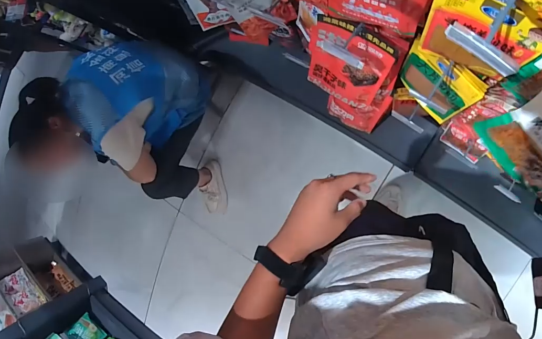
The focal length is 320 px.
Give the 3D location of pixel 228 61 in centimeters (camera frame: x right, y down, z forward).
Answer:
(-22.7, -51.2, 148.1)

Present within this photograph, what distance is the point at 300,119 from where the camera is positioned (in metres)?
1.462

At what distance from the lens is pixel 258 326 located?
368mm

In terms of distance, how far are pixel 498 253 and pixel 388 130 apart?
1064mm

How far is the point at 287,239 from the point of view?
1.318 ft

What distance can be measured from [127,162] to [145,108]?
0.167 meters

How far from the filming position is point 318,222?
0.397 m

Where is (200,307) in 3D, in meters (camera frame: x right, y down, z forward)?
(-0.401, 0.674, 1.549)

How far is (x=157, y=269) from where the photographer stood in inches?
65.78

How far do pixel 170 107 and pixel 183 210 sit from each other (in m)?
0.656

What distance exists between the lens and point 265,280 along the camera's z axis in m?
0.385

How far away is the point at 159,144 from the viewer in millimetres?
1116

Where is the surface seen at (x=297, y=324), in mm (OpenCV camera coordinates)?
(25, 191, 370)

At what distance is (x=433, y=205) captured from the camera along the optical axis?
132.6 cm

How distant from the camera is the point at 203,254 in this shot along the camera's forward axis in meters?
1.544

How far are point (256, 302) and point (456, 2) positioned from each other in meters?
0.469
